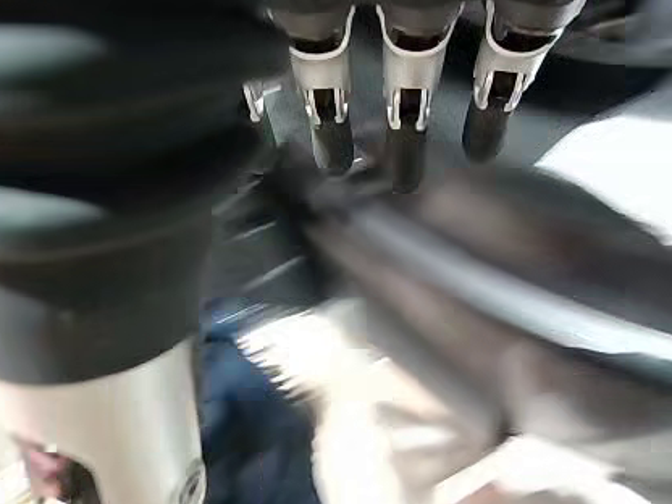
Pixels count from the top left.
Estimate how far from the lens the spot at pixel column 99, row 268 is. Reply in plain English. The spot at pixel column 99, row 268 sits 6.1 cm from the camera.
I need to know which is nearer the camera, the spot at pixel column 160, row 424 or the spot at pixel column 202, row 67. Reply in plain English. Checking the spot at pixel column 160, row 424 against the spot at pixel column 202, row 67, the one with less depth is the spot at pixel column 202, row 67.
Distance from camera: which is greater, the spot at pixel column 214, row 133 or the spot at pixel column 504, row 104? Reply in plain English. Of the spot at pixel column 214, row 133 and the spot at pixel column 504, row 104, the one with the larger depth is the spot at pixel column 504, row 104.
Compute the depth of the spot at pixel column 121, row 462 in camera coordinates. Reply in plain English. Measured from the camera, the spot at pixel column 121, row 462 is 7.9 cm away.
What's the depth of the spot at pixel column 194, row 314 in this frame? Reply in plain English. Along the camera's viewing axis, the spot at pixel column 194, row 314 is 7.7 cm out.
